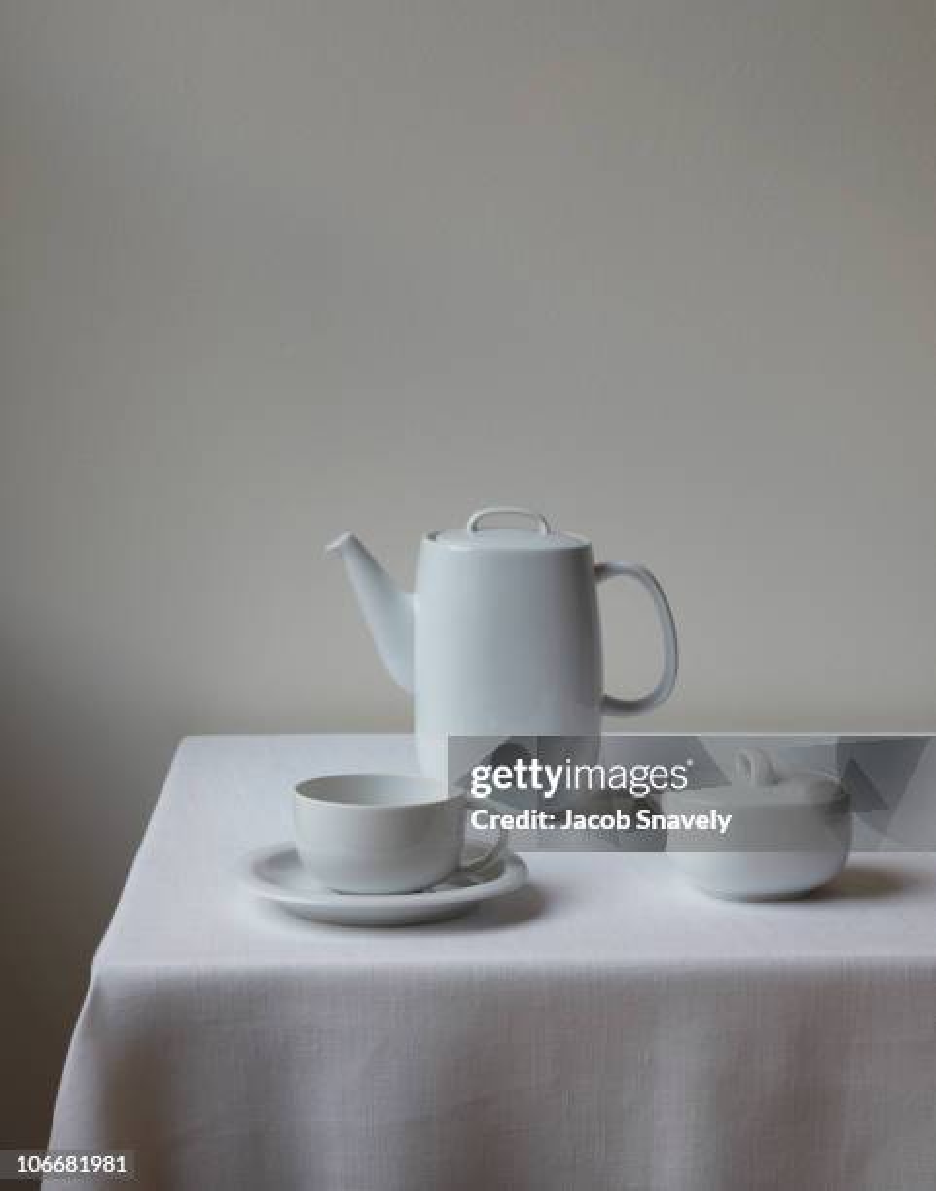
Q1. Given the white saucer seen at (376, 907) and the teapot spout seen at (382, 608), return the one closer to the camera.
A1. white saucer

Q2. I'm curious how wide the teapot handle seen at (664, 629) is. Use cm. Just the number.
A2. 6.3

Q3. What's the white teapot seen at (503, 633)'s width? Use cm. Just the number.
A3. 20.4

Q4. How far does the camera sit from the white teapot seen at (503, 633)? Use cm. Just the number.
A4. 149.5

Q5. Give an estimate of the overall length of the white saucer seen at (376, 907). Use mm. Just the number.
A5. 156

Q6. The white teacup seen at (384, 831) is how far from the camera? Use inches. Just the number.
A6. 51.0

